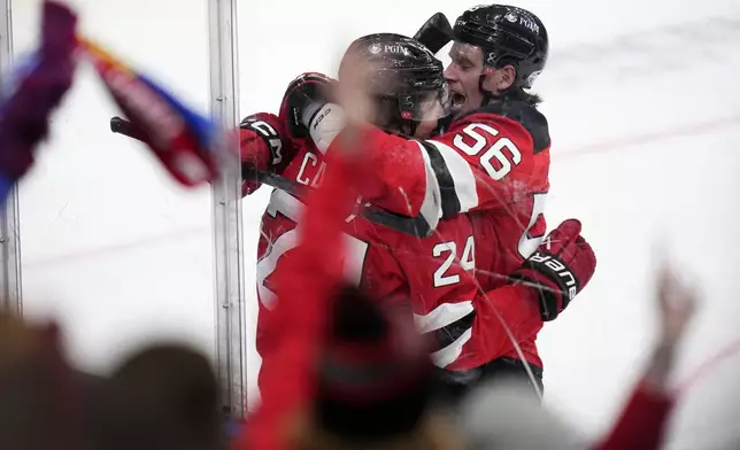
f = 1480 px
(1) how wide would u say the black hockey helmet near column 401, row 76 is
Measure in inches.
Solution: 8.2 inches wide.
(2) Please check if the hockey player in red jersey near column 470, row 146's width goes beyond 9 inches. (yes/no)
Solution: Yes
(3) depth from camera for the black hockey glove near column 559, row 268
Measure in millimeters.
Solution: Approximately 3552 millimeters.
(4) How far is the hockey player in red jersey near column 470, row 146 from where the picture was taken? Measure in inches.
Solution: Close to 134.4 inches.
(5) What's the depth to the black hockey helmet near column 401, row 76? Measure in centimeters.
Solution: Somewhere near 340.9 centimeters.
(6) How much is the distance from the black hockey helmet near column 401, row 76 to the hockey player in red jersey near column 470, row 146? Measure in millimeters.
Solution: I get 227 millimeters.
